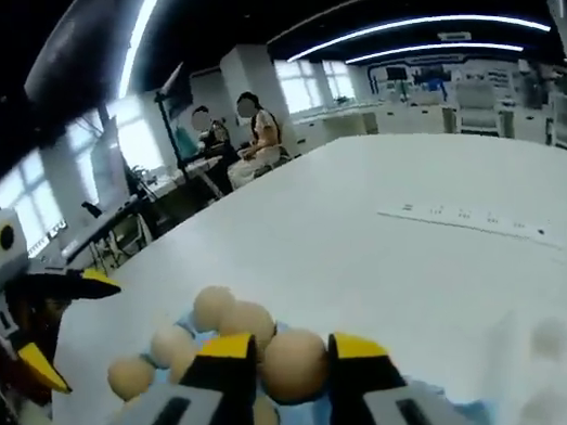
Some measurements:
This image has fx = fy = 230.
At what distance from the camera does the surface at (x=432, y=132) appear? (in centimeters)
181.7 cm or so.
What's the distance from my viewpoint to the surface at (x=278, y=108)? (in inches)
Close to 161.3 in.
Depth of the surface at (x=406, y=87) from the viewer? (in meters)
Estimated at 4.231 m.
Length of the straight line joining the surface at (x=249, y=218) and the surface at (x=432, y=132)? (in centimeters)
approx 222.4 cm
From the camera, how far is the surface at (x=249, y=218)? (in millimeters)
The camera is 428 mm from the surface at (x=249, y=218).
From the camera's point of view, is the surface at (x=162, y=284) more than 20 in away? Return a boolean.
False
